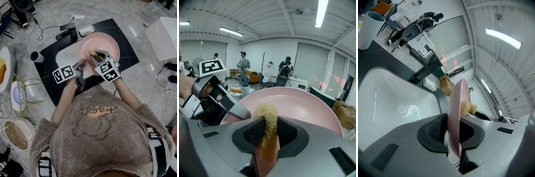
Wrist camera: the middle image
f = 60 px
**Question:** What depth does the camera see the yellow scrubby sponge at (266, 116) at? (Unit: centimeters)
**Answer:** 9.5 centimeters

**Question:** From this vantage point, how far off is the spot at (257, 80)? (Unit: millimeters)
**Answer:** 3322 millimeters

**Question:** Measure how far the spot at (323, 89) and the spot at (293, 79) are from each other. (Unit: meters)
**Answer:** 1.528 meters

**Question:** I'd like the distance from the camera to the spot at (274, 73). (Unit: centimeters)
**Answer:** 281.4 centimeters

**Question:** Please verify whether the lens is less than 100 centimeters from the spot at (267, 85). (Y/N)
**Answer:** N

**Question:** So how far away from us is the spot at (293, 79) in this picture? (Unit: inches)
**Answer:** 79.3 inches

